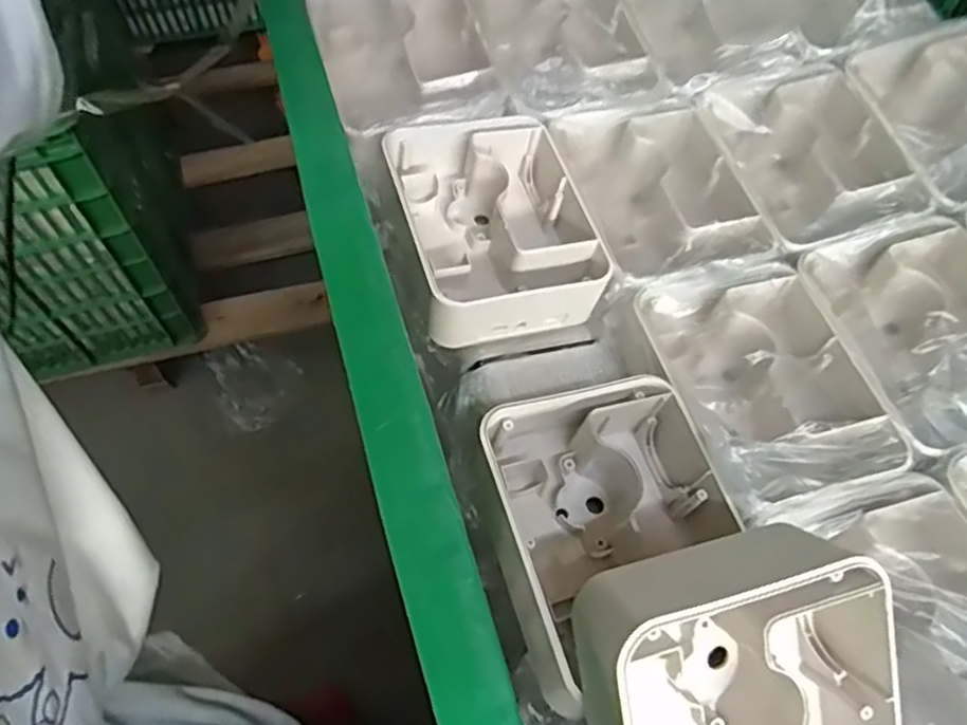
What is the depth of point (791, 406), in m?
0.332
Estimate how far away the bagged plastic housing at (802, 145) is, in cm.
43.5
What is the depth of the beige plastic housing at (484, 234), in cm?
40.3
